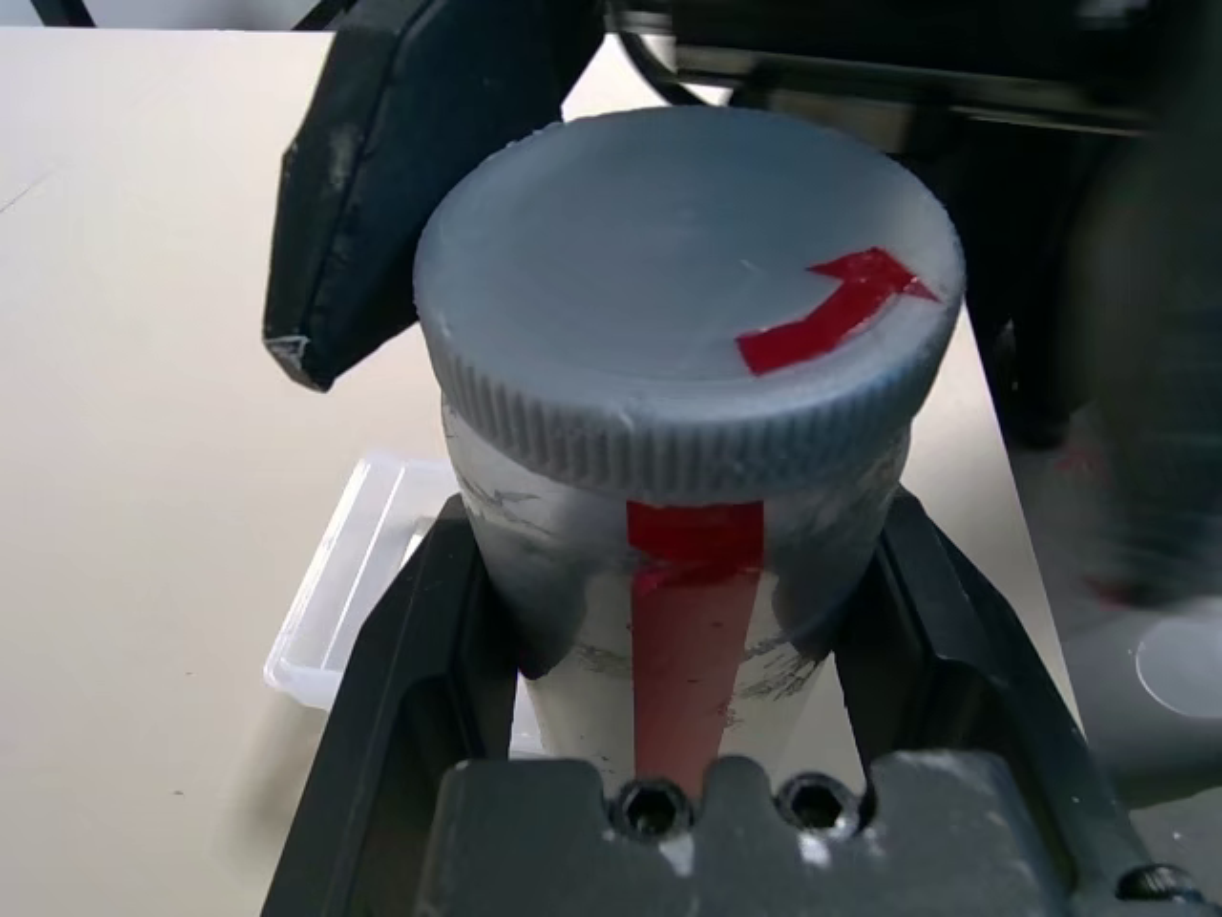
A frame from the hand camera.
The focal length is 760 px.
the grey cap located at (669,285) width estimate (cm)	5.0
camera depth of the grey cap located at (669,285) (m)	0.071
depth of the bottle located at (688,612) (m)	0.080
